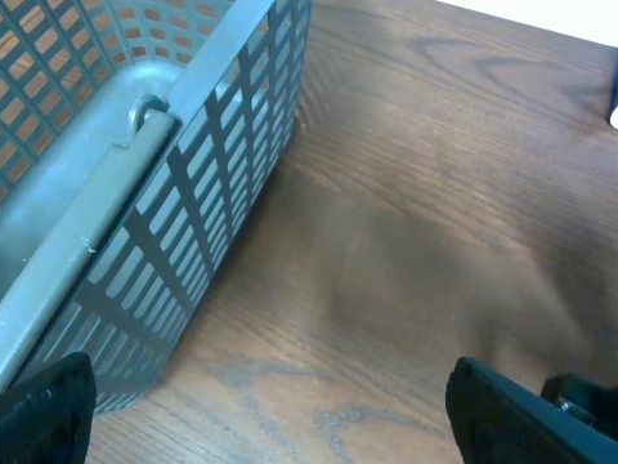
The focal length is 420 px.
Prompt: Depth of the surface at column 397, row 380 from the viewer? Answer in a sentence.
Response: Its depth is about 0.376 metres.

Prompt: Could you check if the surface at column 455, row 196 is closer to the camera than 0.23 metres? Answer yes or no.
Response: no

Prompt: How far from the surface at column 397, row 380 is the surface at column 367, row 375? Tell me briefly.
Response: Just about 0.026 metres.

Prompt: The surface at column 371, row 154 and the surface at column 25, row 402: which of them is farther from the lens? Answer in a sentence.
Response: The surface at column 371, row 154 is further away.

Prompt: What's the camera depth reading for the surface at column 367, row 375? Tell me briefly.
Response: About 0.377 metres.

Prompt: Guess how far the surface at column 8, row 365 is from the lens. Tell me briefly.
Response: 0.112 metres.

